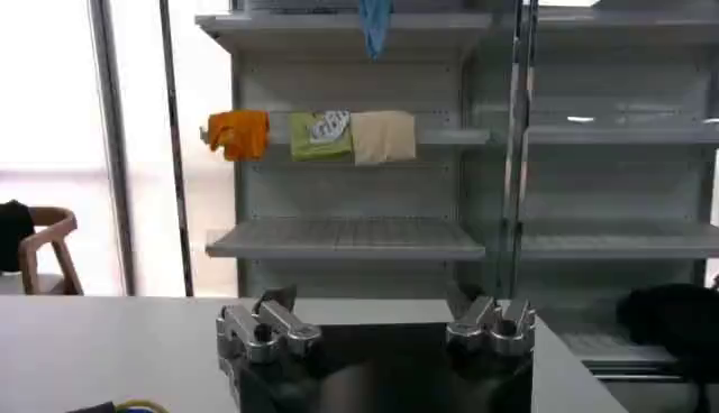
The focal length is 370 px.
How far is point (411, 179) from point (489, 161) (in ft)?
1.269

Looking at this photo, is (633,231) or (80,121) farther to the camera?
(80,121)

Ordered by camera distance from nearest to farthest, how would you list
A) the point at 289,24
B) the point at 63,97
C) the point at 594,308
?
the point at 289,24 < the point at 594,308 < the point at 63,97

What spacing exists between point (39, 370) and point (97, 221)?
171.2cm

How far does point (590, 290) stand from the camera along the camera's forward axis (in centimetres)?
154.2

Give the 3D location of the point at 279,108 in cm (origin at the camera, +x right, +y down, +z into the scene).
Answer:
(-34.4, -42.9, 151.2)

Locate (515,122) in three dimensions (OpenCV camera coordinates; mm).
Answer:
(408, -245, 999)

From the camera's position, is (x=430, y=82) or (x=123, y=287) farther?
(x=123, y=287)

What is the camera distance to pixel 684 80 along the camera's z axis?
1.422 m

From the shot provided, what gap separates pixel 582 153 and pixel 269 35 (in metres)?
1.258

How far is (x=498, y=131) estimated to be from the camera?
1097mm

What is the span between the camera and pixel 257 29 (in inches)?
45.26

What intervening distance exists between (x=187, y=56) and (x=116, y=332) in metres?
1.491

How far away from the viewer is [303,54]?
142.8 centimetres

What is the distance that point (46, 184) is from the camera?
1846 mm

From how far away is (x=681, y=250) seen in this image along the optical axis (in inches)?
45.55

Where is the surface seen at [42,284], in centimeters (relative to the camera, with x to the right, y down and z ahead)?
(-135.2, 29.7, 154.6)

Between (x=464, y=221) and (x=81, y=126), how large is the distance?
184.8cm

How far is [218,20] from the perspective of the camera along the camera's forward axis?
114.5cm

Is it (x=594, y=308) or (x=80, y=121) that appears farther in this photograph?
(x=80, y=121)

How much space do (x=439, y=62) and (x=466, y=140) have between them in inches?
18.72

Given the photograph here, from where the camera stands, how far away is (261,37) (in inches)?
48.16

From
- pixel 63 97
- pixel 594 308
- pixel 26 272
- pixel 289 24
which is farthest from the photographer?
pixel 63 97
